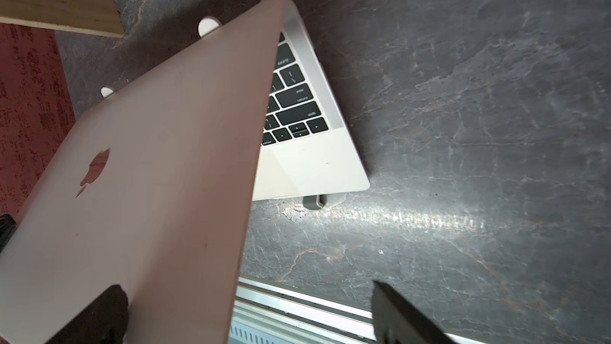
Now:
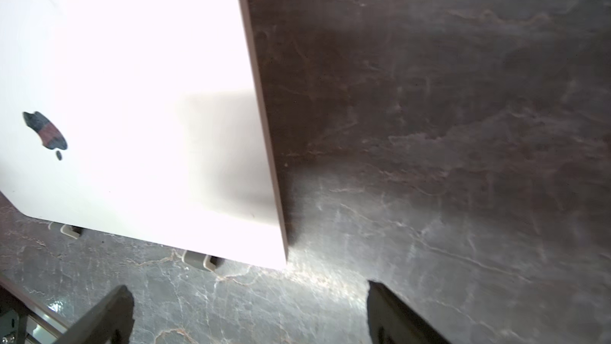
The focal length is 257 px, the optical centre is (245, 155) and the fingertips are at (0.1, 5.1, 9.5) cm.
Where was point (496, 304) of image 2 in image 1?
[514, 165]
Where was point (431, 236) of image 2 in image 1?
[460, 137]
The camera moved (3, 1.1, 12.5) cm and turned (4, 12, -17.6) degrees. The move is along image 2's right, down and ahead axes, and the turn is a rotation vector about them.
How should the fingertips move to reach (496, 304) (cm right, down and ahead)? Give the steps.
Same point in image 1: (514, 165)
Lens distortion: small
With the camera's turn undone = (514, 165) rotated by (-4, -12, 17.6) degrees = (409, 241)
Parallax in x = 409 − 496 = -87 px
Pixels from centre = 409 − 245 = 164 px
Depth = (focal length × move right − pixels from centre × move ahead) / parallax = (257 × 3 − 164 × 12.5) / (-87) = (771 − 2050) / (-87) = -1279 / (-87) = 14.7 cm
Right of the camera ≈ 14.5 cm
Down from the camera ≈ 8.0 cm
Offset = (right, down, depth) − fingertips = (14.5, 8.0, 14.7) − (0.1, 5.1, 9.5) = (14.4, 2.9, 5.2) cm
Between the fingers? no
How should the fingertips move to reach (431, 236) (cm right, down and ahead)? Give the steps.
Same point in image 1: (460, 137)
Lens distortion: small
With the camera's turn undone = (460, 137) rotated by (-4, -12, 17.6) degrees = (376, 206)
Parallax in x = 376 − 431 = -55 px
Pixels from centre = 376 − 245 = 131 px
Depth = (focal length × move right − pixels from centre × move ahead) / parallax = (257 × 3 − 131 × 12.5) / (-55) = (771 − 1637.5) / (-55) = -866.5 / (-55) = 15.8 cm
Right of the camera ≈ 11.5 cm
Down from the camera ≈ 4.6 cm
Offset = (right, down, depth) − fingertips = (11.5, 4.6, 15.8) − (0.1, 5.1, 9.5) = (11.4, -0.5, 6.3) cm
Between the fingers? no
